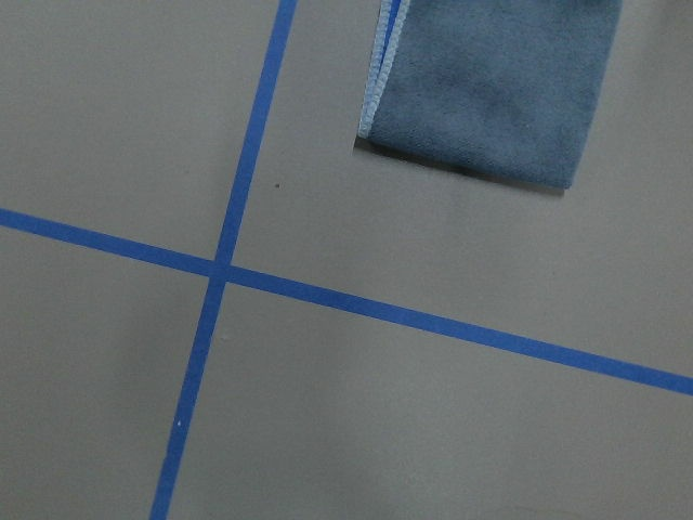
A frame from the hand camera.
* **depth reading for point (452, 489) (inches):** 12
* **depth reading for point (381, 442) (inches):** 12
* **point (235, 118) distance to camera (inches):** 12
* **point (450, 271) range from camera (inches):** 12
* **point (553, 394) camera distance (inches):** 12
